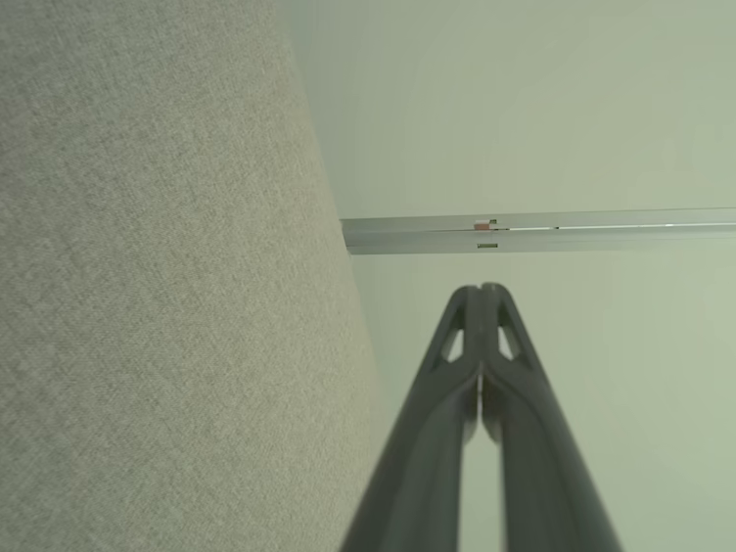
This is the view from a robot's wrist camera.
[request] please estimate depth for the spot at (34, 390)
(a) 4.0 centimetres
(b) 8.2 centimetres
(c) 35.2 centimetres
(d) 17.0 centimetres
[reply] (d) 17.0 centimetres
[request] From the camera's point of view, is the spot at (185, 248) or the spot at (356, 180) farther away?
(a) the spot at (185, 248)
(b) the spot at (356, 180)
[reply] (b) the spot at (356, 180)
[request] How far is it from the spot at (34, 390) over to the spot at (568, 117)?
(a) 64.4 centimetres
(b) 38.4 centimetres
[reply] (a) 64.4 centimetres
[request] How much more depth does the spot at (210, 297) have than the spot at (67, 450)?
(a) 7.2 centimetres
(b) 29.9 centimetres
(c) 14.7 centimetres
(d) 3.5 centimetres
[reply] (a) 7.2 centimetres
[request] From where the camera is, is the spot at (247, 238) the more distant one compared to the spot at (568, 117)?
(a) No
(b) Yes
[reply] (a) No
[request] How much distance lies between the spot at (356, 180) and the spot at (185, 248), point to point?
(a) 55.6 centimetres
(b) 111.4 centimetres
[reply] (a) 55.6 centimetres
